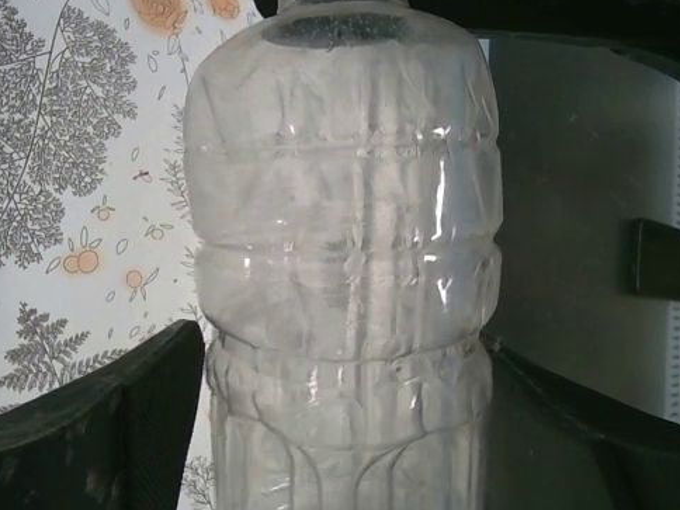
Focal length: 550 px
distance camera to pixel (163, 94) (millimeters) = 290
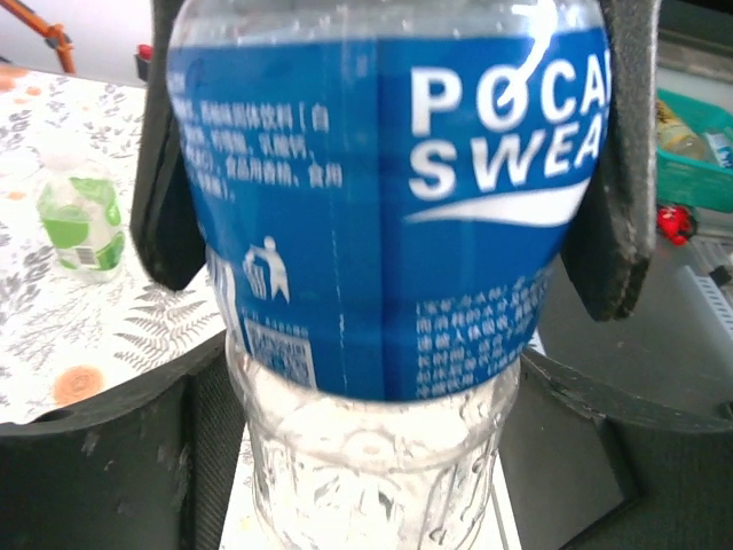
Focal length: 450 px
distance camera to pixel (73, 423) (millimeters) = 69
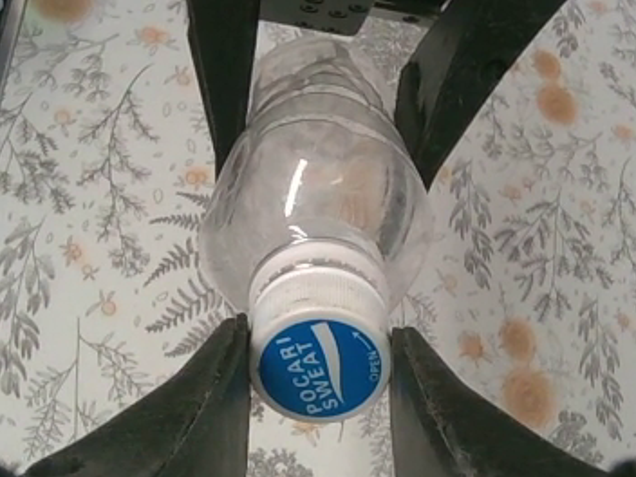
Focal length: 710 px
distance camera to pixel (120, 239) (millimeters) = 458
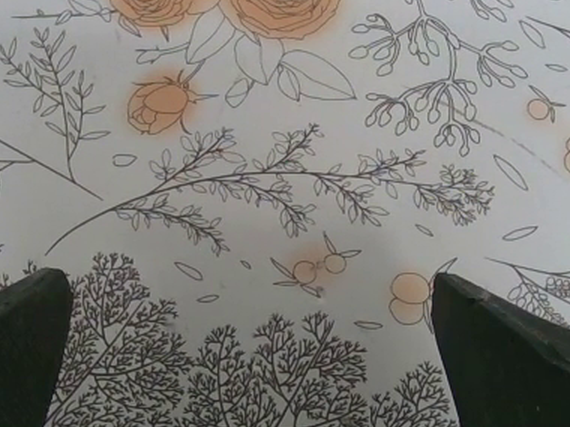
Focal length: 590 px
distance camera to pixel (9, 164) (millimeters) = 172
